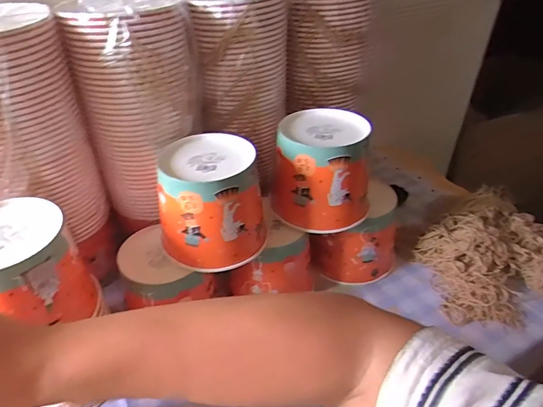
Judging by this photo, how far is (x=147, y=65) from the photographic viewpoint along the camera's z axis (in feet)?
1.680

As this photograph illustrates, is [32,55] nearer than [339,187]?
Yes

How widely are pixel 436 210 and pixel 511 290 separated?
203 mm

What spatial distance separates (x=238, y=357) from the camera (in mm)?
240

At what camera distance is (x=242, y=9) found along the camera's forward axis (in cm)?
54.2

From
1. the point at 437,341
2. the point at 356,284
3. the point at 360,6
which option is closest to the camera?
the point at 437,341

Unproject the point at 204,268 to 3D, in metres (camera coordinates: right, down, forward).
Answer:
(-0.091, 0.089, 0.539)

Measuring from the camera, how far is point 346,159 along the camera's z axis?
0.558 metres

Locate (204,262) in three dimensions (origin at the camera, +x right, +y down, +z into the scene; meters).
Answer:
(-0.092, 0.080, 0.536)

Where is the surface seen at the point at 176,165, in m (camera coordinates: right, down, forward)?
(-0.128, -0.051, 0.531)

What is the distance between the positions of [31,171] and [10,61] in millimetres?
136

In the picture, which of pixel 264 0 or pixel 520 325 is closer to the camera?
pixel 264 0

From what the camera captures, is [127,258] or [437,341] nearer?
[437,341]

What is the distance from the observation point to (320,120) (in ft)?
2.071

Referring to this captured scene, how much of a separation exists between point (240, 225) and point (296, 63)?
318 millimetres

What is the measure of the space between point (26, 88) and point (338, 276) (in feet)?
1.797

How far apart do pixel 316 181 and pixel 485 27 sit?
2.864 ft

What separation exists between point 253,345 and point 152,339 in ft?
0.212

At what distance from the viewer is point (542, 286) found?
2.324 ft

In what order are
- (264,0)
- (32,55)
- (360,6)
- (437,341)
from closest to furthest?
1. (437,341)
2. (32,55)
3. (264,0)
4. (360,6)

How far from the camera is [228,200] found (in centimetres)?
49.9

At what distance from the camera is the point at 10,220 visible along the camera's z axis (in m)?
0.456

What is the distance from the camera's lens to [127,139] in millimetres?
561
